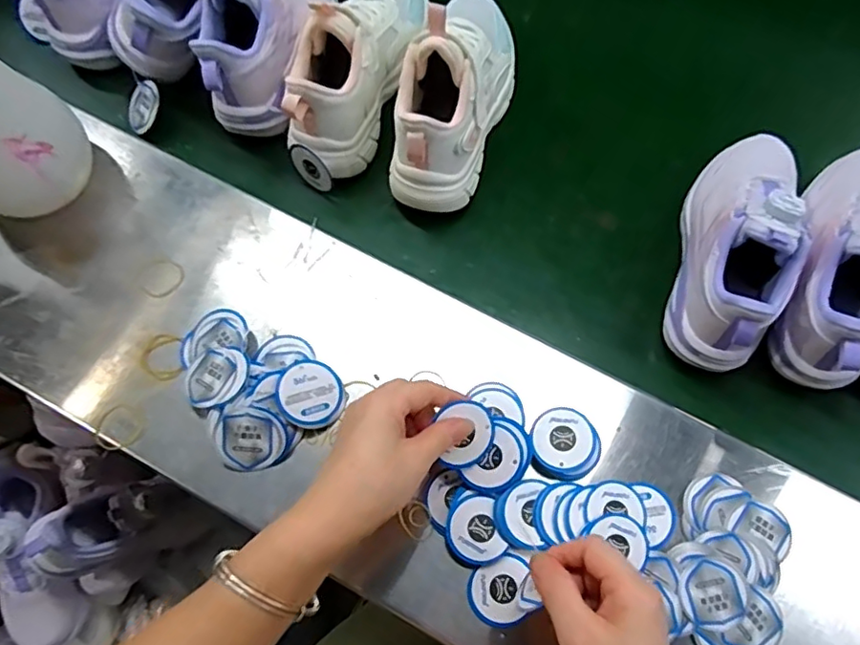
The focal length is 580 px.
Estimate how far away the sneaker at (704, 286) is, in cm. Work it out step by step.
Opposite edges: (760, 134), (721, 372)
Actual size across the view ≈ 19.5 cm
Size in pixels = √((760 − 721)² + (372 − 134)²) = 241 px
Distance from the camera = focal length × actual size / size in pixels = 580 × 19.5 / 241 = 46.9 cm
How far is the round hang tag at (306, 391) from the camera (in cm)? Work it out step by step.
Opposite edges: (310, 359), (310, 431)
Actual size across the view ≈ 5.5 cm
Size in pixels = 431 − 359 = 72 px
Distance from the camera = focal length × actual size / size in pixels = 580 × 5.5 / 72 = 44.3 cm
